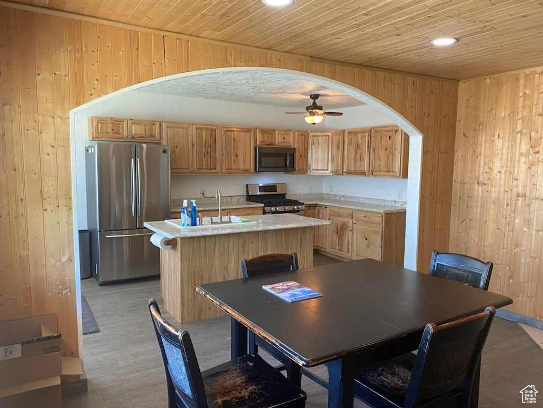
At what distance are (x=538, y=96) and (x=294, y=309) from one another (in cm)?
348

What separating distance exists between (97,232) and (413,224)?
146 inches

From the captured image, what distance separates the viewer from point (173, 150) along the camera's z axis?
5668 millimetres

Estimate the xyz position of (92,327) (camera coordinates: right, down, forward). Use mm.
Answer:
(-1679, 1156, 3818)

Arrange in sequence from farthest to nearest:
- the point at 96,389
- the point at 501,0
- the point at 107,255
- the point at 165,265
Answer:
1. the point at 107,255
2. the point at 165,265
3. the point at 96,389
4. the point at 501,0

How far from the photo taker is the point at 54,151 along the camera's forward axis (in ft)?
8.68

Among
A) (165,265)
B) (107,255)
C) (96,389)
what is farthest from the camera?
(107,255)

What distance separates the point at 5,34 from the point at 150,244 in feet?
10.5

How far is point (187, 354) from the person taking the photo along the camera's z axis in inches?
61.7

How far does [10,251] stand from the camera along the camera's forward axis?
2.57m

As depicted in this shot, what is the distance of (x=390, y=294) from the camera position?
228cm

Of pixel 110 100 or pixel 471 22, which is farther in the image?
pixel 110 100

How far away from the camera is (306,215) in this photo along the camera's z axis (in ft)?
22.7

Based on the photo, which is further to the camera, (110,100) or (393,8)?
(110,100)

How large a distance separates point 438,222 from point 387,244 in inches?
46.0

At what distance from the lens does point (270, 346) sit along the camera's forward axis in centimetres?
231

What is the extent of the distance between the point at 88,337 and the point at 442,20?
148 inches

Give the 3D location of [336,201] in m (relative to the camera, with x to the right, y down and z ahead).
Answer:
(1.15, -0.05, 7.16)

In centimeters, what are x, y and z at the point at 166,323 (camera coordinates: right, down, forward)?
(-42, 48, 163)

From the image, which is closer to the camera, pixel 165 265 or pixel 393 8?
pixel 393 8

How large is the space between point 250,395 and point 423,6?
237 centimetres

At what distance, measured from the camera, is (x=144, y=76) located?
9.48ft

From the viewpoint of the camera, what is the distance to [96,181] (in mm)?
4840
